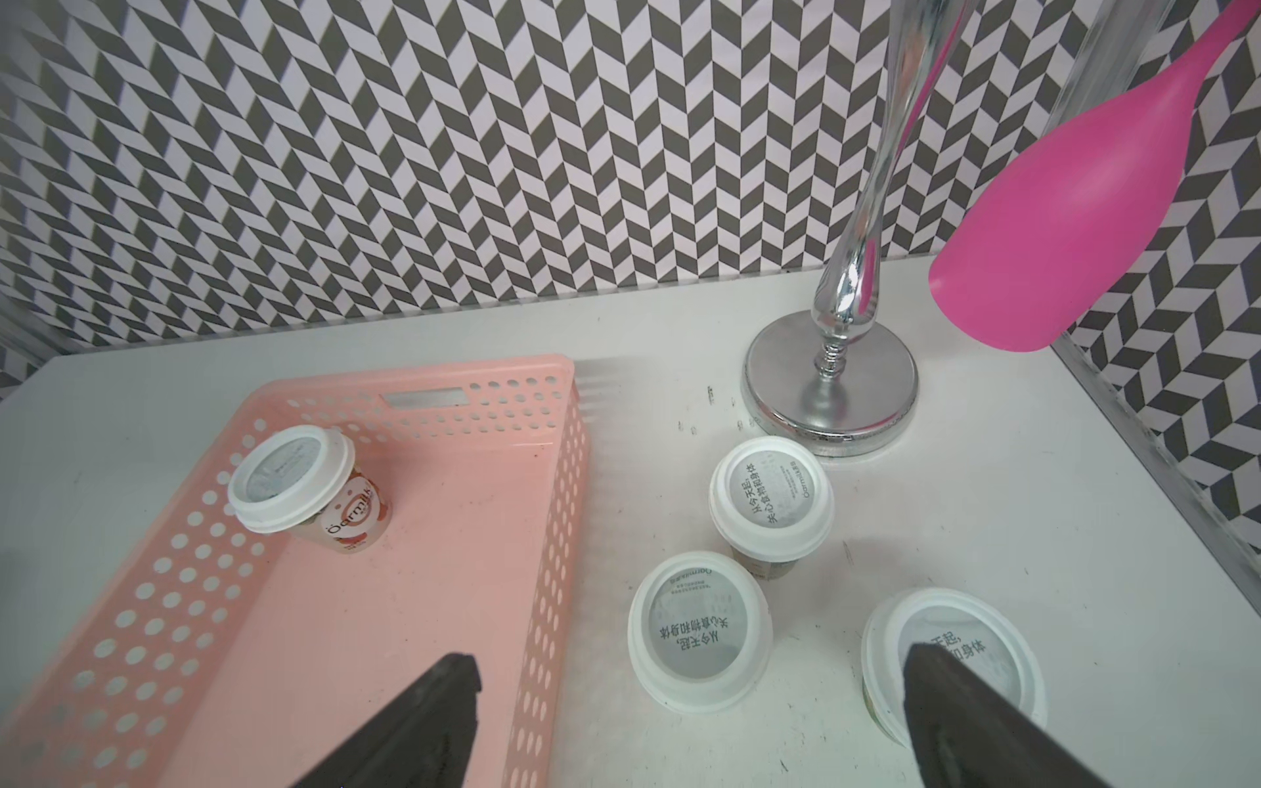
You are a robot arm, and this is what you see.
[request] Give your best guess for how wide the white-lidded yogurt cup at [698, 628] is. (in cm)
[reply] approx. 7.1 centimeters
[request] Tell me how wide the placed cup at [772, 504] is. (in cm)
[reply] approx. 7.0 centimeters
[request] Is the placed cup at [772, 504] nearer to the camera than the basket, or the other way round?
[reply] the placed cup
